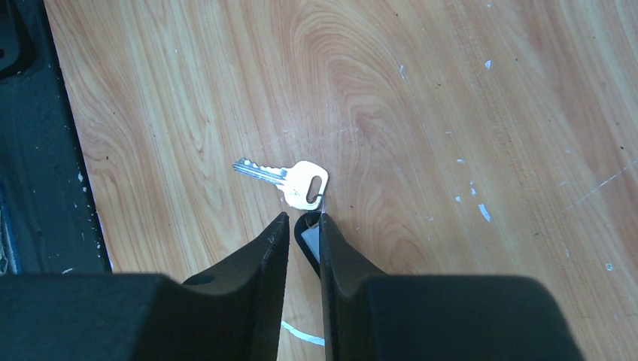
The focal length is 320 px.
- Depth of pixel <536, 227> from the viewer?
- Somewhere near 5.7 inches.
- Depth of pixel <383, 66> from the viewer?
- Somewhere near 6.4 inches.
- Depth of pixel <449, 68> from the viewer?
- Somewhere near 6.2 inches.
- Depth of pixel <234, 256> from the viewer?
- Somewhere near 3.7 inches.
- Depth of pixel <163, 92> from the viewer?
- Somewhere near 7.6 inches.
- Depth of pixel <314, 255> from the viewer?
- Somewhere near 6.6 inches.
